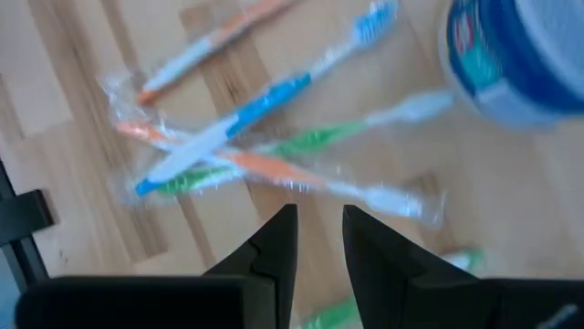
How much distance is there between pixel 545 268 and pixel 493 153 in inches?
3.08

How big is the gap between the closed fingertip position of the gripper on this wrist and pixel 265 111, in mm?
85

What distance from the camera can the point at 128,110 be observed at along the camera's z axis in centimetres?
18.6

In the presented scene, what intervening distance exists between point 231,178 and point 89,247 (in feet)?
0.336

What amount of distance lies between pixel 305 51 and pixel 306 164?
0.070m

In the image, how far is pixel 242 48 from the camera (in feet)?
0.604

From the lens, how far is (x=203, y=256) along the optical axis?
0.613 feet

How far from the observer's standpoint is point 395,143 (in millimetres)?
183

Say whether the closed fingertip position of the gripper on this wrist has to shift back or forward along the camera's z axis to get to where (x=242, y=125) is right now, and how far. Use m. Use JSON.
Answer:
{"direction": "forward", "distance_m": 0.062}

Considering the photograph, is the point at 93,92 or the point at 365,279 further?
the point at 93,92

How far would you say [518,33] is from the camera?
0.393 feet

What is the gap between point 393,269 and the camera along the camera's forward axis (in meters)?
0.063

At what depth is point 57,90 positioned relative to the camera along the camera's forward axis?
0.615ft

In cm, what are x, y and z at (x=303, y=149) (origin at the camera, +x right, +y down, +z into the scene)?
(0.7, -1.0, 18.2)

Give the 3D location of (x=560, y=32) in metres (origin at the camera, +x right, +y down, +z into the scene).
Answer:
(0.096, -0.047, 0.105)

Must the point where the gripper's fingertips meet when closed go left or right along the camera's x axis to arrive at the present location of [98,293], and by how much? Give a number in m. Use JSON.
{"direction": "left", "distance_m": 0.034}

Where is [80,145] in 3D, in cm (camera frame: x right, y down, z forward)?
(-13.5, -1.3, 18.7)

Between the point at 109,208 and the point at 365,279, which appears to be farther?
the point at 109,208

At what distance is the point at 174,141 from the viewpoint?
0.181 metres

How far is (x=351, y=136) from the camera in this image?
18.3cm

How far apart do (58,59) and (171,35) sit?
74mm

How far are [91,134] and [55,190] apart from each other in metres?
0.043

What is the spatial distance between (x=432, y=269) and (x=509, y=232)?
0.163m

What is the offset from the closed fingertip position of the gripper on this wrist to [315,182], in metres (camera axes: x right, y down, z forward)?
(0.004, -0.008, 0.075)

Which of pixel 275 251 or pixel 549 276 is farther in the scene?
pixel 549 276
